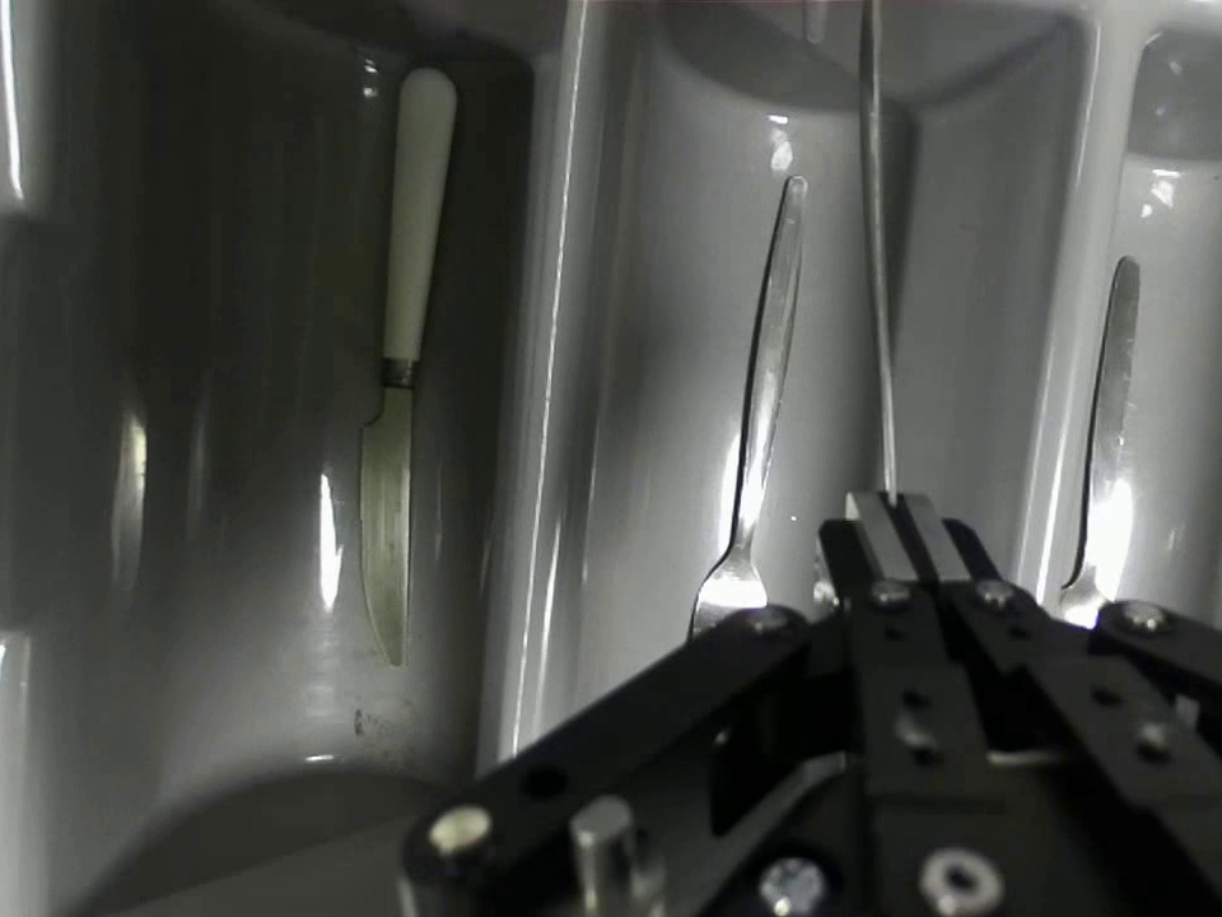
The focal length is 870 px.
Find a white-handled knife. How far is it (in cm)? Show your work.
Pixel: (427, 116)
Opposite edges: (374, 631), (428, 68)
Span in pixels = √((428 − 374)² + (631 − 68)²) = 566 px
Real span ≈ 19.0 cm
Distance from the camera = focal length × real span ÷ span in pixels = 870 × 19.0 ÷ 566 = 29.2 cm
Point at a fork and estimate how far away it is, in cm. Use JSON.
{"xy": [732, 577], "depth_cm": 30.8}
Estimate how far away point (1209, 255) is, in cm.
31.2
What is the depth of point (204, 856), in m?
0.26
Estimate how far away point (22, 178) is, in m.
0.20
